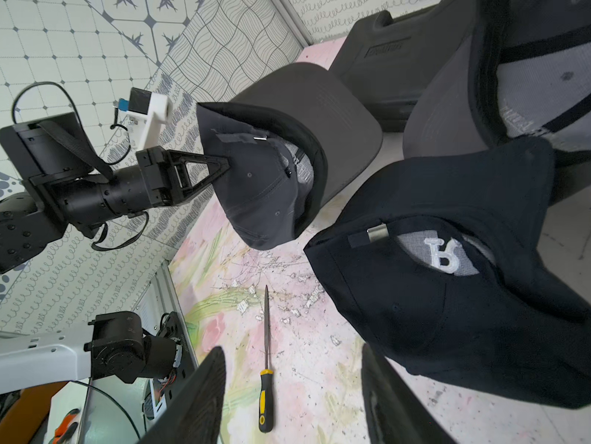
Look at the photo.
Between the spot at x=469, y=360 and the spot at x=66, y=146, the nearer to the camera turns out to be the spot at x=469, y=360.
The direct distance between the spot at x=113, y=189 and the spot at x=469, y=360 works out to 15 in.
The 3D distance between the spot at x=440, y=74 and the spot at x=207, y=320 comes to 20 in.
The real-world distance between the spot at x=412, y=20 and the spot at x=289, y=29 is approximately 19 in.
